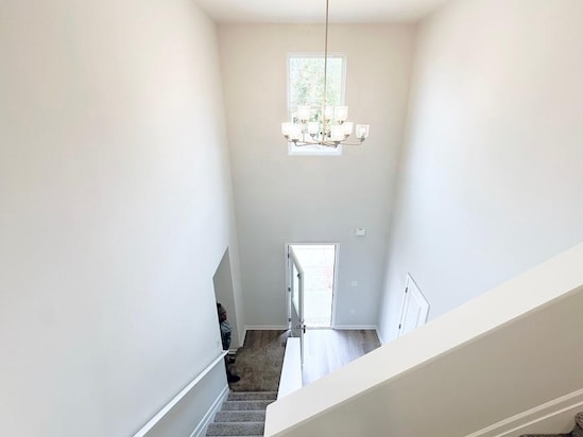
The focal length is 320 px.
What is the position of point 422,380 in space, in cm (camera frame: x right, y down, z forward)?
(54, 66, 130)

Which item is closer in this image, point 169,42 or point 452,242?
point 169,42

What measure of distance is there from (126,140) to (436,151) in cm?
319

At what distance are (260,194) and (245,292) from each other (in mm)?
1956

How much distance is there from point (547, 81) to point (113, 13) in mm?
2640

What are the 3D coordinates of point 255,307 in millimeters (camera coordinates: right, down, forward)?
(-681, 1678, 6077)

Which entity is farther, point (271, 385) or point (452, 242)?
point (271, 385)

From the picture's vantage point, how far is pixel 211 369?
11.8ft

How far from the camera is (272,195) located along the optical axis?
5.22 m

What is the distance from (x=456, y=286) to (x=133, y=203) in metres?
2.95

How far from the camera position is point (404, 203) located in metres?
4.75

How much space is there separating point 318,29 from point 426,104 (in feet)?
5.76

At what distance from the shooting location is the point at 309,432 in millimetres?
1531

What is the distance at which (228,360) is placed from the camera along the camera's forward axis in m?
5.13

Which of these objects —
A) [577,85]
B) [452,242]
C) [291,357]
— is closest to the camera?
[577,85]

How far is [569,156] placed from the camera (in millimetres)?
1823

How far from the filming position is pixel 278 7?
3539 millimetres

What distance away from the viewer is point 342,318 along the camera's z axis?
6208 mm

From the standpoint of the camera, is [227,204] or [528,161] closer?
[528,161]

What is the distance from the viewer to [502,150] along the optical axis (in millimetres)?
2415

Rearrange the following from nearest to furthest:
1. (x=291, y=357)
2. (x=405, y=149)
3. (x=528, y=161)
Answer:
1. (x=528, y=161)
2. (x=291, y=357)
3. (x=405, y=149)

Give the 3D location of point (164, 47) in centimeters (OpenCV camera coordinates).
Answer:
(-99, -134, 246)

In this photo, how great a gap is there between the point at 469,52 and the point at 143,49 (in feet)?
9.16
